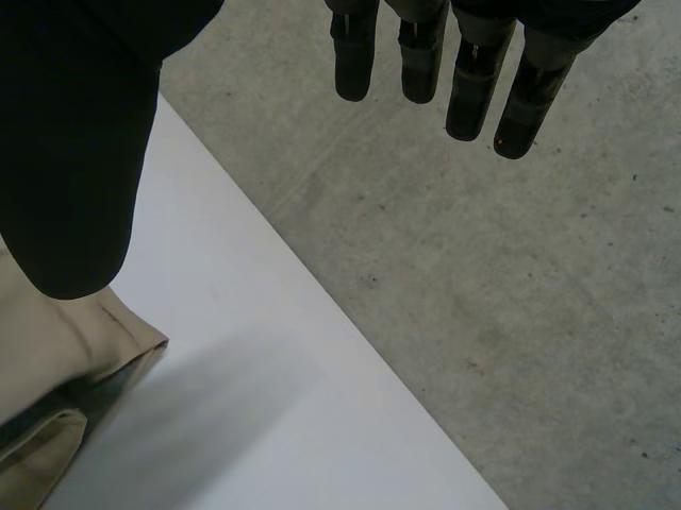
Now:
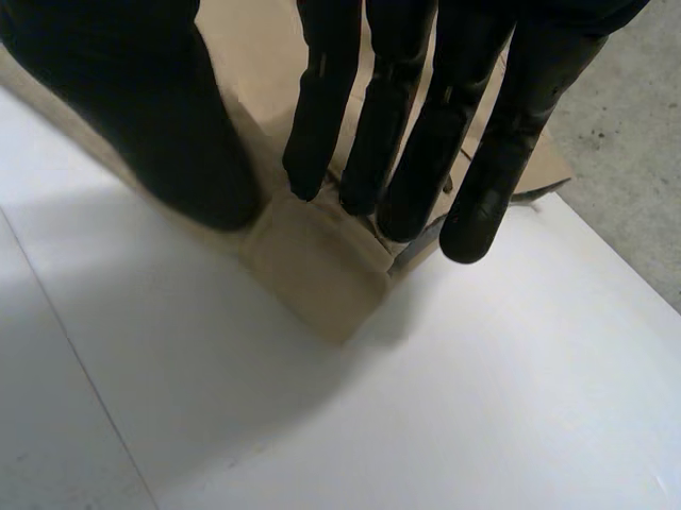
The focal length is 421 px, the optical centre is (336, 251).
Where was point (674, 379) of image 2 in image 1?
[378, 472]
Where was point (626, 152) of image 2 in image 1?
[388, 293]
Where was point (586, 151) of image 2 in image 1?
[365, 289]
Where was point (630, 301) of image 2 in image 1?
[374, 410]
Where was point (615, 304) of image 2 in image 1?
[355, 419]
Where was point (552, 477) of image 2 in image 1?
out of view
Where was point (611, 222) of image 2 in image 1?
[381, 340]
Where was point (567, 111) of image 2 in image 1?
[353, 259]
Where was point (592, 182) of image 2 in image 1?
[369, 310]
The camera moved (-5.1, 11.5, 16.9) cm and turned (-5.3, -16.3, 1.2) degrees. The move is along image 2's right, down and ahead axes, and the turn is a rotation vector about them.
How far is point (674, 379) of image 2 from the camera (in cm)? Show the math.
Same point in image 1: (378, 472)
Lens distortion: small
Without the rotation = (378, 472) rotated by (5.3, 16.3, -1.2) degrees = (506, 436)
Disparity in x = 506 − 674 = -168 px
Pixels from centre = 506 − 336 = 170 px
Depth = (focal length × move right − pixels from centre × move ahead) ÷ disparity = (421 × (-5.1) − 170 × 16.9) ÷ (-168) = (-2147.1 − 2873) ÷ (-168) = -5020.1 ÷ (-168) = 29.9 cm
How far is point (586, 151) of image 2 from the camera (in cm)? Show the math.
Same point in image 1: (365, 289)
Lens distortion: small
Without the rotation = (365, 289) rotated by (5.3, 16.3, -1.2) degrees = (491, 249)
Disparity in y = 249 − 151 = 98 px
Pixels from centre = 249 − 251 = -2 px
Depth = (focal length × move down − pixels from centre × move ahead) ÷ disparity = (421 × 11.5 − (-2) × 16.9) ÷ 98 = (4841.5 − (-33.8)) ÷ 98 = 4875.3 ÷ 98 = 49.7 cm
